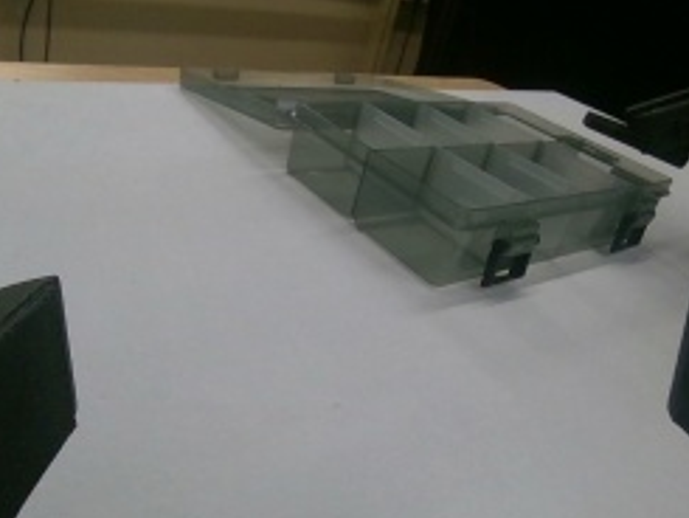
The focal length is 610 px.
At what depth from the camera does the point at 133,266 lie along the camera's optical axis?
239 mm

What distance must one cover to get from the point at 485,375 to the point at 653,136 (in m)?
0.203

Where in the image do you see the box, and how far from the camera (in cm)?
(476, 215), 26.4 cm

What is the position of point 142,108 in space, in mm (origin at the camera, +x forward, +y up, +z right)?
(387, 96, -130)

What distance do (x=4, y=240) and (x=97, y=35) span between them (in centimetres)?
147.0

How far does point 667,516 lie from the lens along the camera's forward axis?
19.7cm

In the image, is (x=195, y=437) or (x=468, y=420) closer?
(x=195, y=437)

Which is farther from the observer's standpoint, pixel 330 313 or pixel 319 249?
pixel 319 249

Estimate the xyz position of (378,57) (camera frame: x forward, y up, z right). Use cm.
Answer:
(196.9, 63.3, 10.3)

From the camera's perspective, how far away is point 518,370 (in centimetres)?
24.5

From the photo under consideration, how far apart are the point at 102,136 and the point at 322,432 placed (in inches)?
9.07

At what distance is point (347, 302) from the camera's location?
255mm

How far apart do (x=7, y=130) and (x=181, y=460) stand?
0.233 m

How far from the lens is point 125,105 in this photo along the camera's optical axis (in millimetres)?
386

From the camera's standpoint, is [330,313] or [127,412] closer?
[127,412]

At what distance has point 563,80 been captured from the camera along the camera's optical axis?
4.473ft

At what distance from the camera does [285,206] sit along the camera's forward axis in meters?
0.318

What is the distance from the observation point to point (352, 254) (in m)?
0.292
